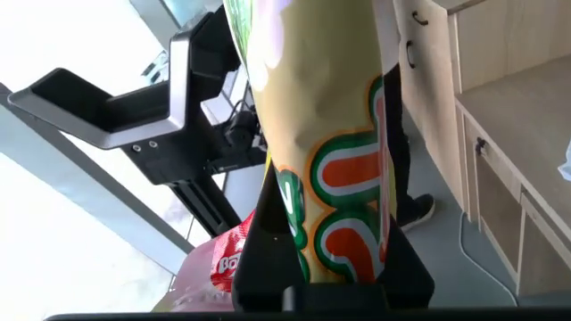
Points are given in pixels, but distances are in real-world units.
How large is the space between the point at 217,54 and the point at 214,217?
0.220 meters

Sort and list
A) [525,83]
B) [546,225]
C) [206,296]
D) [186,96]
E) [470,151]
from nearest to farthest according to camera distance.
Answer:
[206,296], [186,96], [546,225], [525,83], [470,151]

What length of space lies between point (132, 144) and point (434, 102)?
115.8 cm

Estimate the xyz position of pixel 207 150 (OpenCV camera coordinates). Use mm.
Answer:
(-79, -10, 293)

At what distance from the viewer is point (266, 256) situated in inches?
2.84

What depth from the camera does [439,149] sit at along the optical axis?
1.341 metres

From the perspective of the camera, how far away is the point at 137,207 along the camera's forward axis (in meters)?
1.388

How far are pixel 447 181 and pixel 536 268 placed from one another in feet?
1.776

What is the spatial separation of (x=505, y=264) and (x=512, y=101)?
666 millimetres

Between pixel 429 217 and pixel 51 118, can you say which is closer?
pixel 51 118

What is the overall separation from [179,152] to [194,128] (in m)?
0.029

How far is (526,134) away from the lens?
2.233 feet

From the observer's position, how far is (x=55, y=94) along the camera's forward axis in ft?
0.798

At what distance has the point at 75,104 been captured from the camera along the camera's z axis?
25.1 cm

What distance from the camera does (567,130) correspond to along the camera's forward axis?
2.100ft

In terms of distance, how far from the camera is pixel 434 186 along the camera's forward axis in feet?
4.865

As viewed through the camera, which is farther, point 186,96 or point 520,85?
point 520,85

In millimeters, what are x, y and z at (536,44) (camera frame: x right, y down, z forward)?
(673, -313, 773)

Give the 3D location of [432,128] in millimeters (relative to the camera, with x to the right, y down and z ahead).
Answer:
(679, -146, 1340)

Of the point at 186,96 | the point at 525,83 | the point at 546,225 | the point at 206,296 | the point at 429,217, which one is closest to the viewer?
the point at 206,296

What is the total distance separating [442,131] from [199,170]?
1143mm

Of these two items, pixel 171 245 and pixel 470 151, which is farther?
pixel 171 245

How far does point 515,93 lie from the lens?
783 millimetres
